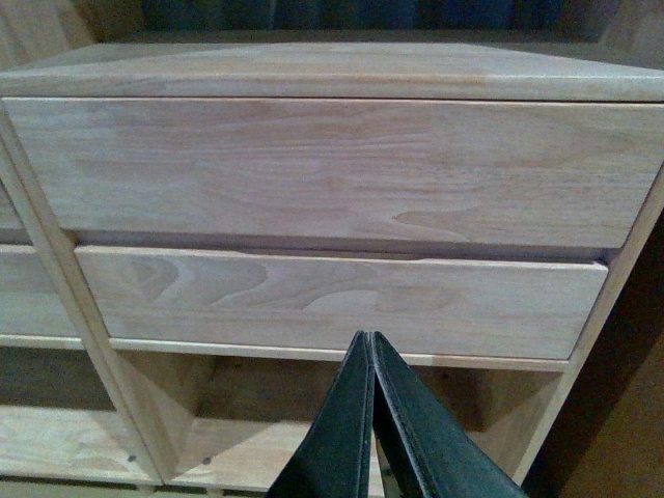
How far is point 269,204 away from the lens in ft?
1.251

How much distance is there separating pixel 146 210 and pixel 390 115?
0.247 m

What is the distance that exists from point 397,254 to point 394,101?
0.157 metres

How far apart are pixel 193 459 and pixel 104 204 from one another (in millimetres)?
540

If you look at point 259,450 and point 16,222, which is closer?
point 16,222

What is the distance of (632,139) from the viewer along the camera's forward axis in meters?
0.318

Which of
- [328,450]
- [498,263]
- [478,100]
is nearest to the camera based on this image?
[328,450]

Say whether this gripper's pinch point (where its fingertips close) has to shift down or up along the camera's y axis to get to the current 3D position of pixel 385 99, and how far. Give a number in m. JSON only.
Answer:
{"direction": "up", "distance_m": 0.142}

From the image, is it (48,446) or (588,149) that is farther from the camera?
(48,446)

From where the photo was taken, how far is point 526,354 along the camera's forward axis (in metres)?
0.464

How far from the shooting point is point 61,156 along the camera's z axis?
374mm

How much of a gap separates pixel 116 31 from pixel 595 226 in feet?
1.942

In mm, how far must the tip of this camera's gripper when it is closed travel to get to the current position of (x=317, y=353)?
405

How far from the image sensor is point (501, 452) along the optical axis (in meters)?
0.669

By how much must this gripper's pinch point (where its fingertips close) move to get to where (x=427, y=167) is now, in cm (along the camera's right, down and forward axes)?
(7.3, -9.5, 24.6)

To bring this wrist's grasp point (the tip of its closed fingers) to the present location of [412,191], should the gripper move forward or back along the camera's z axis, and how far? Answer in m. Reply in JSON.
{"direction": "forward", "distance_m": 0.260}

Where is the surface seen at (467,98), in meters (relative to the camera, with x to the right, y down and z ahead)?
(0.103, -0.118, 0.313)

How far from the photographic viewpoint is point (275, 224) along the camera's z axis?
1.292 feet

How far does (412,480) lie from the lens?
0.217 ft

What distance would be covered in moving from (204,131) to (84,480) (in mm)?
760

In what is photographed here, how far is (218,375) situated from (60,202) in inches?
22.70

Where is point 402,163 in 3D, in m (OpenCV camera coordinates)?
(0.059, -0.075, 0.345)

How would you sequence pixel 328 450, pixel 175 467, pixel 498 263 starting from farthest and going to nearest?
pixel 175 467, pixel 498 263, pixel 328 450

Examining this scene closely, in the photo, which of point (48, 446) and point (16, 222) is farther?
point (48, 446)

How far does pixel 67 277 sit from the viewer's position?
0.460 m

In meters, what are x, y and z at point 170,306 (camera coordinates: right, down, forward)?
(-0.185, 0.061, 0.474)

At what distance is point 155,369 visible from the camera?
0.647m
